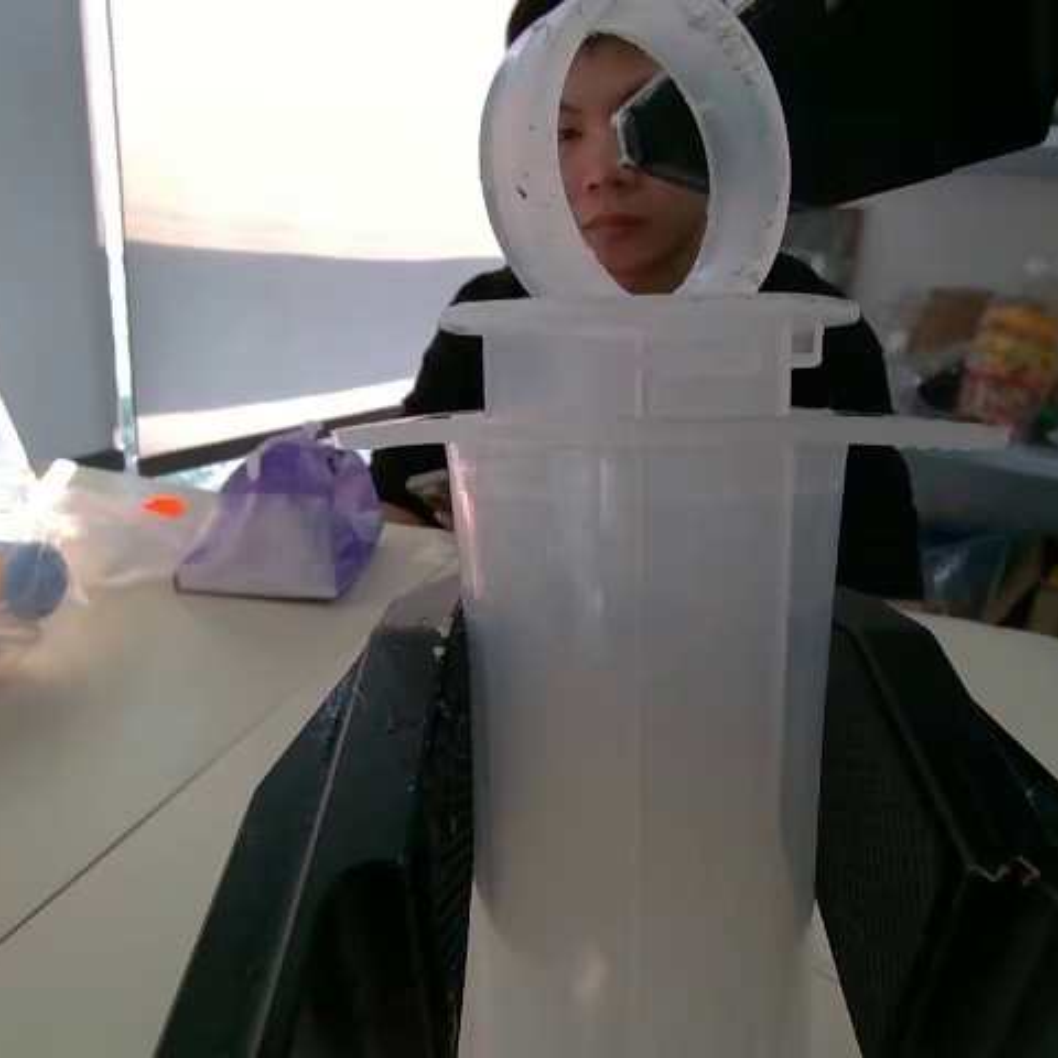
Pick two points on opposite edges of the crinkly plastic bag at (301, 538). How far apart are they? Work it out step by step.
True span ≈ 9.7 cm
Endpoints: (222, 494), (360, 571)
Span in the image = sqrt((360 - 222)^2 + (571 - 494)^2) = 158 px
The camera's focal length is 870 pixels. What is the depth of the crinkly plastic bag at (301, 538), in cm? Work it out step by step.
Depth = focal length * true span / span in the image = 870 * 9.7 / 158 = 53.4 cm
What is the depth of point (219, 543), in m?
0.513
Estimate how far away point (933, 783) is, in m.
0.062
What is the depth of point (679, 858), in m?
0.079
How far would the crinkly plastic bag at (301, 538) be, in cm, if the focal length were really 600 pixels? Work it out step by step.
Depth = focal length * true span / span in the image = 600 * 9.7 / 158 = 36.8 cm
